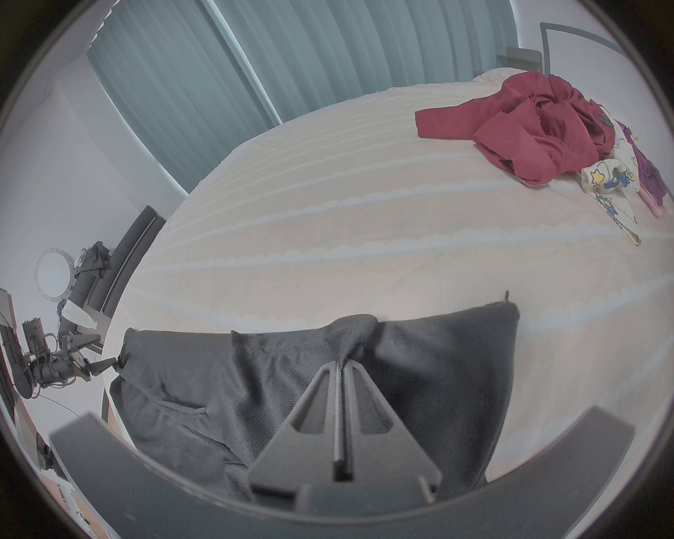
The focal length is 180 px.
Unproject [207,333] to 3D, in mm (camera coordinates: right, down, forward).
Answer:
(-149, 73, 176)

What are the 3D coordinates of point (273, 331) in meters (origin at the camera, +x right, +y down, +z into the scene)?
(-0.056, 0.054, 0.152)

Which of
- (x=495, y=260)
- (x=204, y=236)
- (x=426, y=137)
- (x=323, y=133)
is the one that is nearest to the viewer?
(x=495, y=260)

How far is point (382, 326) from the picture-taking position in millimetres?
111

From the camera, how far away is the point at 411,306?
0.123m

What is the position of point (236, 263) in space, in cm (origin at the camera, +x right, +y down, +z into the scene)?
(-13.5, -0.8, 22.8)

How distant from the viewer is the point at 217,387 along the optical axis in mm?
119

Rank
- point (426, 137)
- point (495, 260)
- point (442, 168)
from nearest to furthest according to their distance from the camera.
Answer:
point (495, 260) → point (442, 168) → point (426, 137)

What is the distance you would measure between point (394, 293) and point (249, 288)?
15.5 cm

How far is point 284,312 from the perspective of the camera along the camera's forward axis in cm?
15.9

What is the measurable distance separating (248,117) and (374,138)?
1.445 meters

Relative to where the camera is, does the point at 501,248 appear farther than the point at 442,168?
No

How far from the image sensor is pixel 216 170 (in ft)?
2.663

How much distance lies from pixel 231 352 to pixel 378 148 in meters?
0.351

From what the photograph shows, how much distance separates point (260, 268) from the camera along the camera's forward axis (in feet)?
0.666

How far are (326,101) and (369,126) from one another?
104.3 cm

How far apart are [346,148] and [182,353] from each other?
0.413 m

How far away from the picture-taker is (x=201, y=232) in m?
0.350

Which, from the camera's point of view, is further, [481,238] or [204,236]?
[204,236]

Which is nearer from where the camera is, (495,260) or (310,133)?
(495,260)

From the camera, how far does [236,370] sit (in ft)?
0.389

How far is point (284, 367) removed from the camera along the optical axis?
11.3 cm

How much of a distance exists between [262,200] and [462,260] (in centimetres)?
32.1
